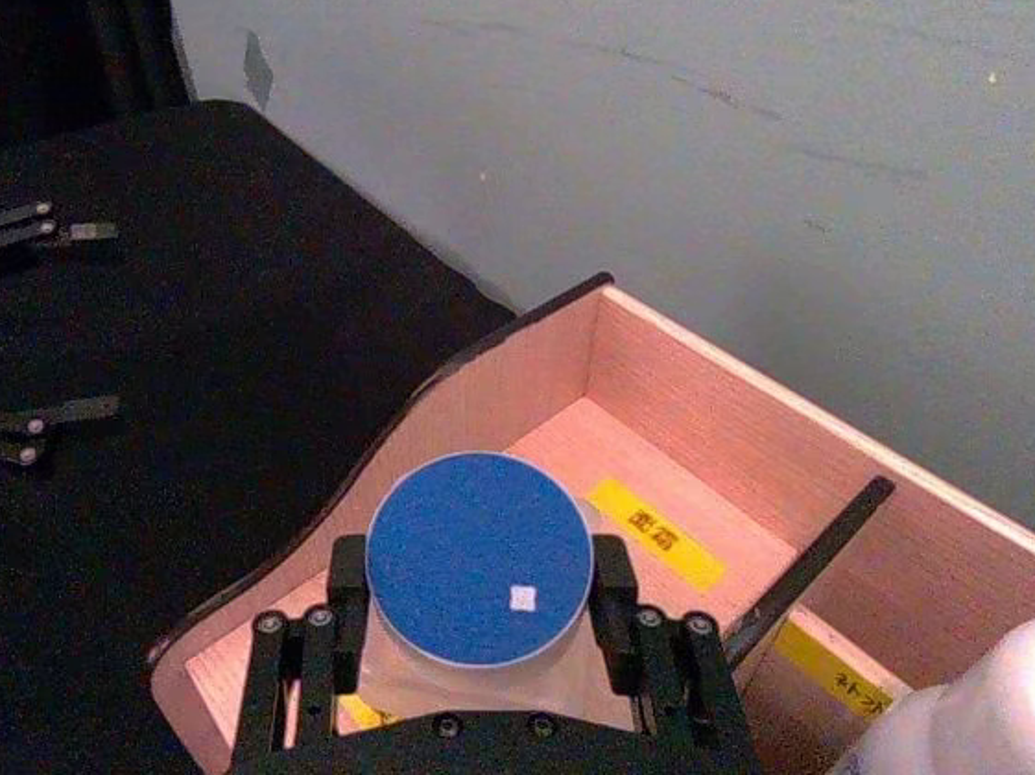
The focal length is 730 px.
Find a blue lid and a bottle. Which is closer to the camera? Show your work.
Blue lid: at (480, 548), depth ≈ 14.7 cm
Bottle: at (976, 724), depth ≈ 10.4 cm
Compare the depths: 10.4 < 14.7
Answer: bottle
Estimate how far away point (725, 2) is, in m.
0.27
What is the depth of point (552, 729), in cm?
10.3
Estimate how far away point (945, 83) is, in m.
0.22
